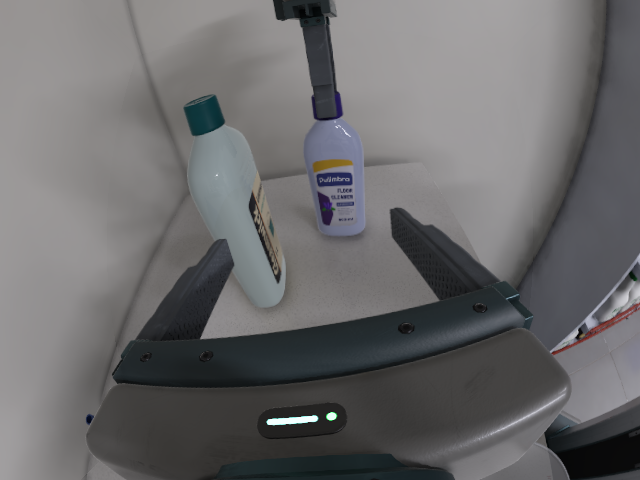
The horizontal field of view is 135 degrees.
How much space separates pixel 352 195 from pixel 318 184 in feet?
0.178

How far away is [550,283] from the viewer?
0.864 m

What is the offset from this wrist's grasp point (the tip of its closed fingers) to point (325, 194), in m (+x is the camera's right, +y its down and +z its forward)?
(0.017, -0.067, 0.201)

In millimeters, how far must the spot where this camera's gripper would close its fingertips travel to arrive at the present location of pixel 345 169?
198

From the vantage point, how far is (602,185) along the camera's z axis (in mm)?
529

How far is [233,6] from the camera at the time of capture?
1.299 feet

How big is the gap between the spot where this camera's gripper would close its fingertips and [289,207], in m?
0.357

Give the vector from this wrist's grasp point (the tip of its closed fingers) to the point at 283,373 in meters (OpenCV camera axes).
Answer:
(-0.001, 0.035, -0.146)

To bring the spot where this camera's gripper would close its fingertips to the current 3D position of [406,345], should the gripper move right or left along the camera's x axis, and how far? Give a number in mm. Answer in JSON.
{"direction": "right", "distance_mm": 30}

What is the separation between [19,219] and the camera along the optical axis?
19.5cm

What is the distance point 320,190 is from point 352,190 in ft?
0.159

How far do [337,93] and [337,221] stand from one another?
0.204m

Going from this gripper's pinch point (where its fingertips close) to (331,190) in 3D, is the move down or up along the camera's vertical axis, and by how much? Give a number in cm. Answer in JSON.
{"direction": "up", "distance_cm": 7.2}

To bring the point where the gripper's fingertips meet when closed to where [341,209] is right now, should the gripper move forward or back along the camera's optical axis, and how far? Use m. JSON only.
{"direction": "forward", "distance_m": 0.217}

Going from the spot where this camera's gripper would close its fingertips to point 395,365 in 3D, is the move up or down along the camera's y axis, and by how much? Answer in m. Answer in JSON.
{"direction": "down", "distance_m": 0.033}

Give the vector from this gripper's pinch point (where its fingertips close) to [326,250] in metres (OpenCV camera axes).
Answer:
(0.019, 0.019, 0.245)

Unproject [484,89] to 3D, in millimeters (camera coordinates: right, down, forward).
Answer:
(412, -377, 520)

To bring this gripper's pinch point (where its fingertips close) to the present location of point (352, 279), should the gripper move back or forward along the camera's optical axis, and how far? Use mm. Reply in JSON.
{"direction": "forward", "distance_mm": 194}

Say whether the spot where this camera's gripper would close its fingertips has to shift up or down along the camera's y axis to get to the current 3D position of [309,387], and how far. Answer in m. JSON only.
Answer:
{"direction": "down", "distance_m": 0.036}

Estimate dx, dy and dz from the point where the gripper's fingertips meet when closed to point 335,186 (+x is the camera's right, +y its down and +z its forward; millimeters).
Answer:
(31, -77, 188)
